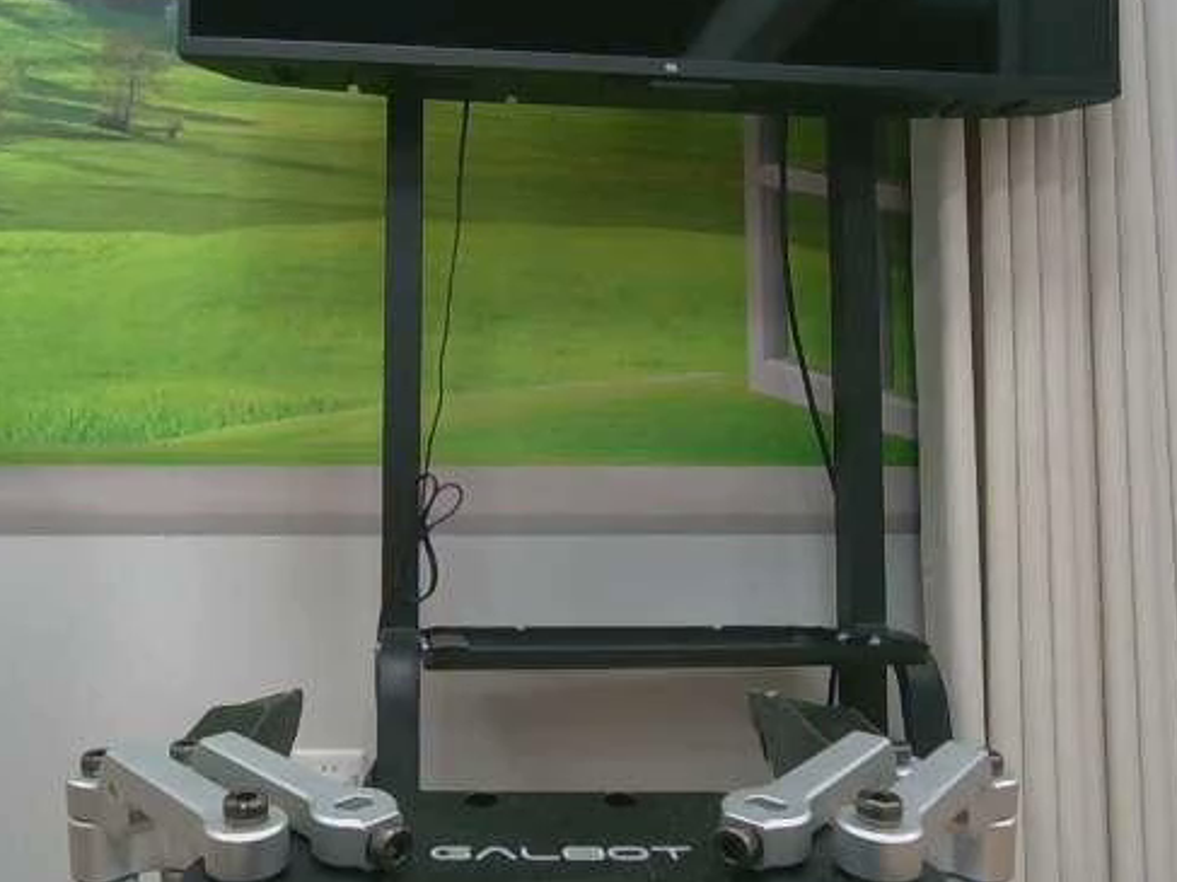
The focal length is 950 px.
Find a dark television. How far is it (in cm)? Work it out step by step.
Pixel: (752, 8)
Edges: (182, 9), (1115, 9)
Apparent span = 1115 - 182 = 933 px
True span ≈ 94.4 cm
Depth = focal length · true span / apparent span = 950 · 94.4 / 933 = 96.1 cm
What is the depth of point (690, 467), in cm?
116.0
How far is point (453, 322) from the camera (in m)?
1.157
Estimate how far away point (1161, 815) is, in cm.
101.9
